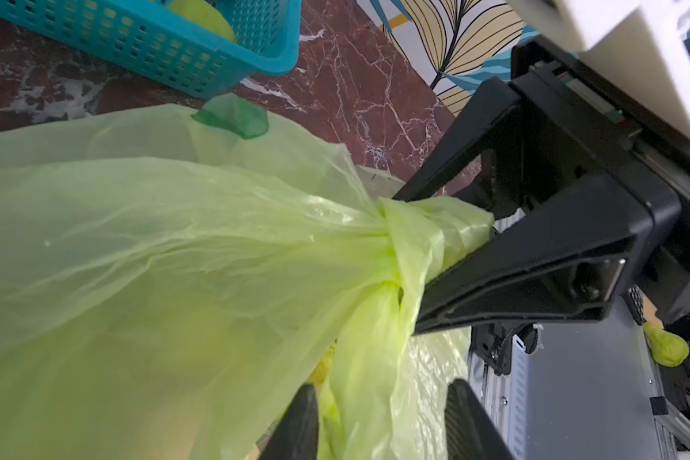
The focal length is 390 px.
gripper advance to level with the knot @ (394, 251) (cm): 4.1
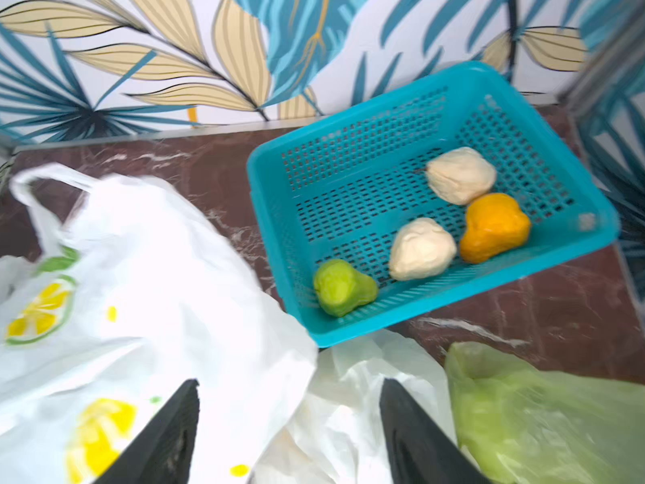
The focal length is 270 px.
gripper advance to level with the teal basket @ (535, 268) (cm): 17.3
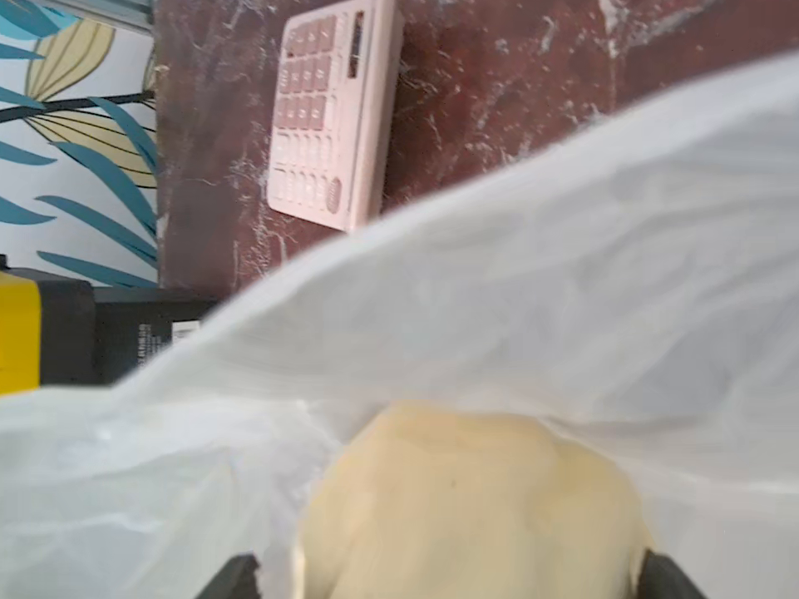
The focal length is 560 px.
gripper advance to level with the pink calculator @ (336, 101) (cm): 26.0
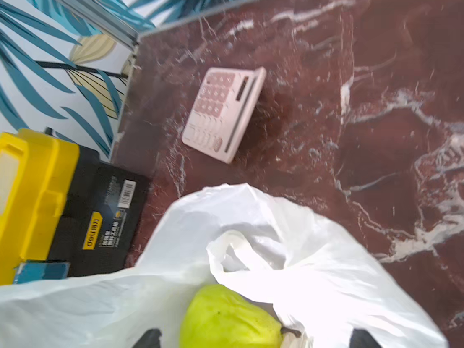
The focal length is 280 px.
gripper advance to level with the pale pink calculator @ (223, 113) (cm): 32.7
